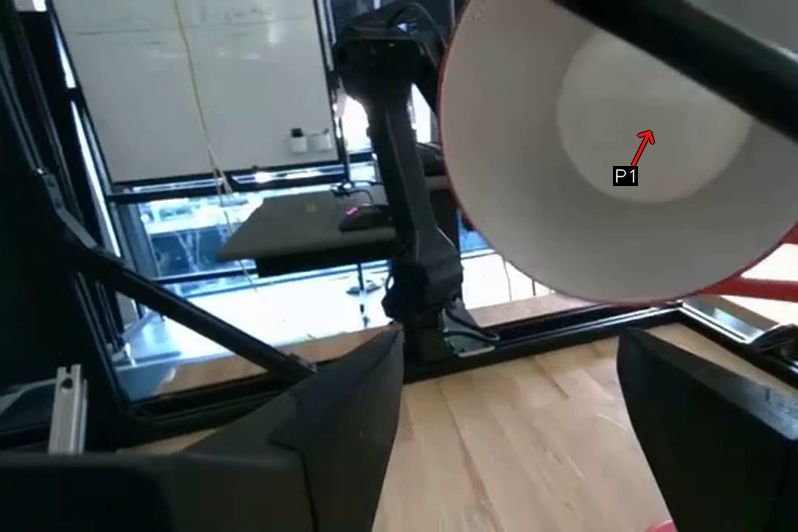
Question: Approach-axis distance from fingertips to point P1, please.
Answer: 7.9 centimeters.

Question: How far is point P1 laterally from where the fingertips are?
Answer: 5.3 centimeters to the right.

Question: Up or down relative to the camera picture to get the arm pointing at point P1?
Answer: Up.

